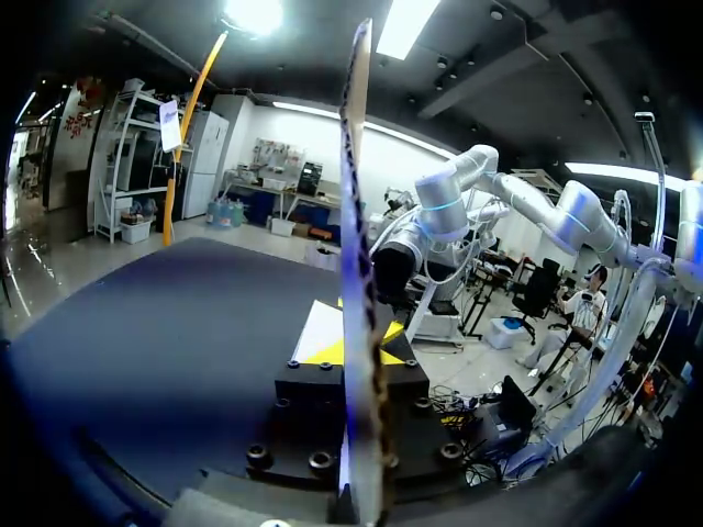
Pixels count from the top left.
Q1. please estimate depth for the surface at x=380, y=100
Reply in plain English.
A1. Seen from the camera, the surface at x=380, y=100 lies at a depth of 12.7 feet.

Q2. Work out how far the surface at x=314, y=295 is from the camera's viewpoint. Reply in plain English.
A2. By my estimate, the surface at x=314, y=295 is 1.8 feet from the camera.

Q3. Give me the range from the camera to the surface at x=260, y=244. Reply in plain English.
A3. The surface at x=260, y=244 is at a depth of 10.6 feet.

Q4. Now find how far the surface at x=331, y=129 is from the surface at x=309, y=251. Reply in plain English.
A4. The surface at x=309, y=251 and the surface at x=331, y=129 are 10.7 feet apart.

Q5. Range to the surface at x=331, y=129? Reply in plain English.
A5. The depth of the surface at x=331, y=129 is 14.5 feet.

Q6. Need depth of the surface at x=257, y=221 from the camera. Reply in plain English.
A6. Looking through the camera, the surface at x=257, y=221 is about 13.9 feet away.

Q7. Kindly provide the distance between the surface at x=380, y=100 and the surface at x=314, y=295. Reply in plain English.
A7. Going straight from the surface at x=380, y=100 to the surface at x=314, y=295 covers 15.4 feet.

